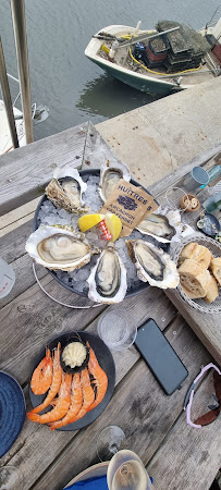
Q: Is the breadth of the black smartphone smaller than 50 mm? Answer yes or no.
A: No
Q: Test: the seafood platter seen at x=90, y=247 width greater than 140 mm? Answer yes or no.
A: Yes
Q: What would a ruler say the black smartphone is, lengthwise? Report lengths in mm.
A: 169
